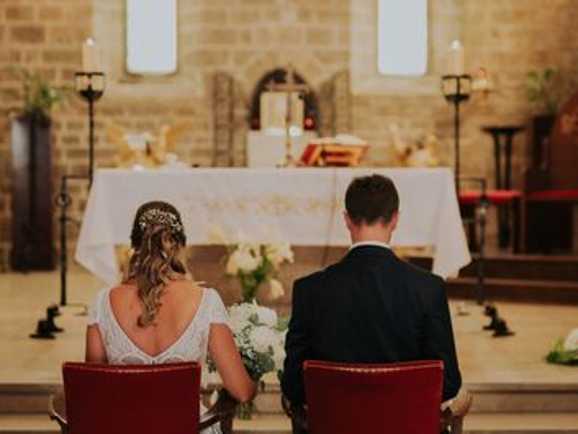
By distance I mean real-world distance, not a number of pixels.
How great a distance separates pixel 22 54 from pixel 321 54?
9.89 feet

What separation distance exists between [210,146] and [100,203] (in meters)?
6.77

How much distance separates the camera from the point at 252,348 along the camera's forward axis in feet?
16.9

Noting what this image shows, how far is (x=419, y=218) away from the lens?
8656mm

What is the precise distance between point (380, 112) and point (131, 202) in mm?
6945

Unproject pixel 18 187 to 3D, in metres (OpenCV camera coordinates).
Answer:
(-2.59, -0.28, 14.67)

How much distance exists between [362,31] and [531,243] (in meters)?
3.33

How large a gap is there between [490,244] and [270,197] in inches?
252

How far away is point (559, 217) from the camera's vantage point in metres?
13.5

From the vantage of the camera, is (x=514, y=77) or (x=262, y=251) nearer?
(x=262, y=251)

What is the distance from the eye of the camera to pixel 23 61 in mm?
15399

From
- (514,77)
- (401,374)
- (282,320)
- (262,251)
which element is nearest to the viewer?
(401,374)

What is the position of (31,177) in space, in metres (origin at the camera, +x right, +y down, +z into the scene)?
(-2.47, -0.38, 14.68)

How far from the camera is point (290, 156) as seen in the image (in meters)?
9.35

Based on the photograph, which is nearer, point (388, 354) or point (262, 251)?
point (388, 354)

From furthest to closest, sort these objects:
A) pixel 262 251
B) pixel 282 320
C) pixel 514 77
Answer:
pixel 514 77 → pixel 262 251 → pixel 282 320

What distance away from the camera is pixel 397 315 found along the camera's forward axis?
182 inches

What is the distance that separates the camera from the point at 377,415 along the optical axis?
14.4ft

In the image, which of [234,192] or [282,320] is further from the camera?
[234,192]

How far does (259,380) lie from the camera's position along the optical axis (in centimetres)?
528

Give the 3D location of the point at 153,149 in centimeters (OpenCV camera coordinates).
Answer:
(-95, -47, 1066)

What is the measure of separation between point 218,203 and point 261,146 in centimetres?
109

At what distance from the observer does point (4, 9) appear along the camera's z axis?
15.4m
